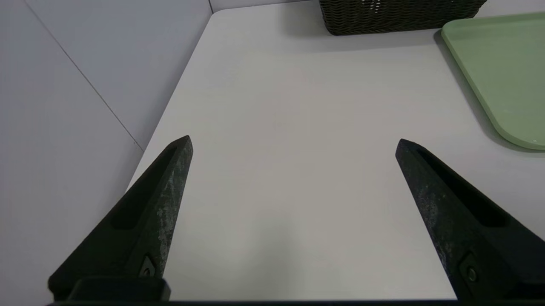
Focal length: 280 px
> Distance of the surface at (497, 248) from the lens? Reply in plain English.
The surface at (497, 248) has a depth from the camera of 7 cm.
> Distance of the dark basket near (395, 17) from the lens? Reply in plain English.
The dark basket near (395, 17) has a depth from the camera of 44 cm.
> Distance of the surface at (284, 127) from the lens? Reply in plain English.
The surface at (284, 127) has a depth from the camera of 35 cm.
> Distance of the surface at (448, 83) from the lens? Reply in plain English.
The surface at (448, 83) has a depth from the camera of 36 cm.
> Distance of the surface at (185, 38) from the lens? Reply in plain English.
The surface at (185, 38) has a depth from the camera of 51 cm.
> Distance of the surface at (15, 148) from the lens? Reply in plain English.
The surface at (15, 148) has a depth from the camera of 22 cm.
